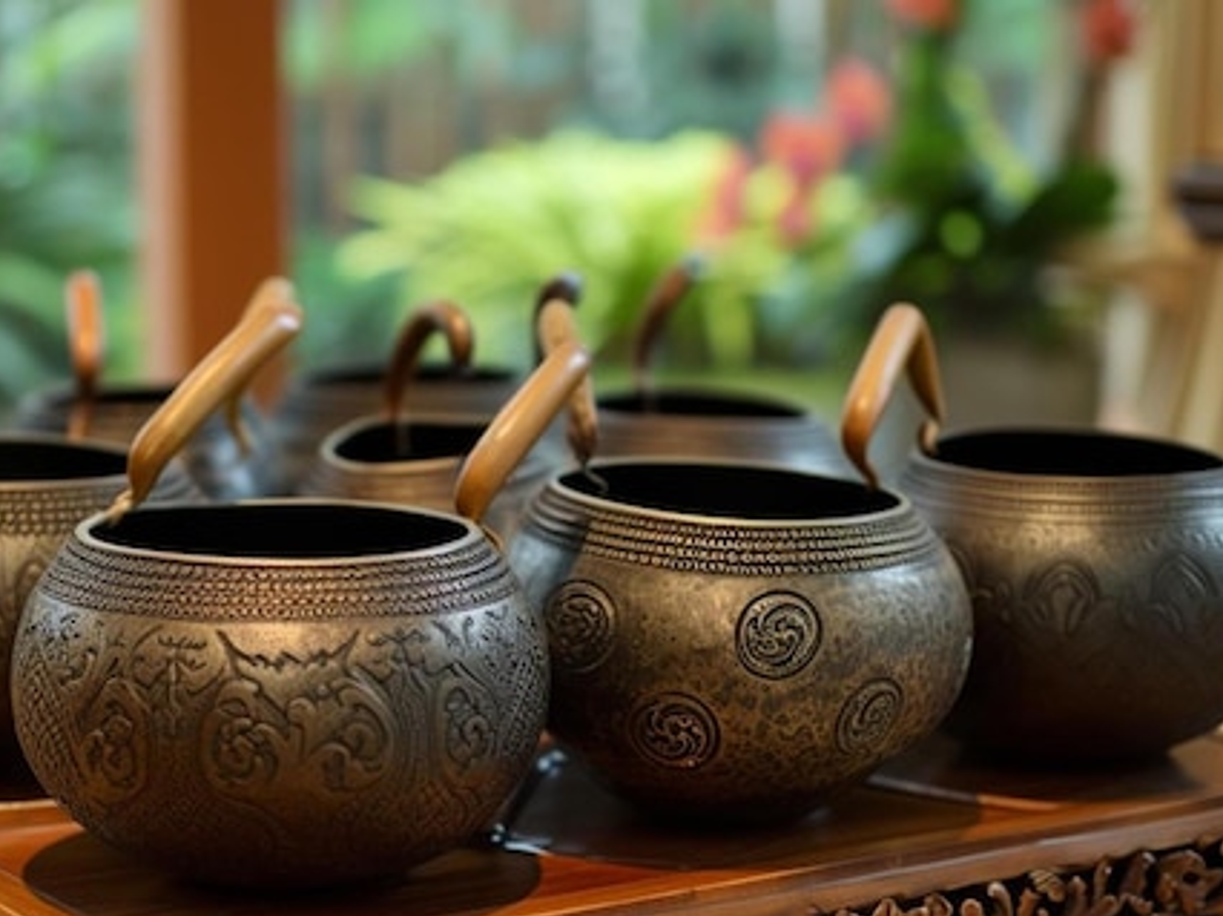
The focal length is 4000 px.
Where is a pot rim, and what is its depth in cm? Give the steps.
Pixel: (291, 561)
Endpoints: (73, 535), (486, 532)
Apparent size = sqrt((486 - 73)^2 + (535 - 532)^2) = 413 px
Actual size: about 10.5 cm
Distance = focal length * actual size / apparent size = 4000 * 10.5 / 413 = 101.7 cm
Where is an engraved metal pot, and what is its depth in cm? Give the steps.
Pixel: (285, 673)
Endpoints: (21, 736), (532, 610)
Apparent size = sqrt((532 - 21)^2 + (736 - 610)^2) = 526 px
Actual size: about 12.7 cm
Distance = focal length * actual size / apparent size = 4000 * 12.7 / 526 = 96.6 cm
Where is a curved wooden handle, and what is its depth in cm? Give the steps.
Pixel: (208, 389)
Endpoints: (107, 521), (294, 291)
Apparent size = sqrt((294 - 107)^2 + (521 - 291)^2) = 296 px
Actual size: about 7.5 cm
Distance = focal length * actual size / apparent size = 4000 * 7.5 / 296 = 101.4 cm
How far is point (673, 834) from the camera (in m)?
1.06
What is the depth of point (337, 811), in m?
0.96
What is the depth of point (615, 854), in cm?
103.9
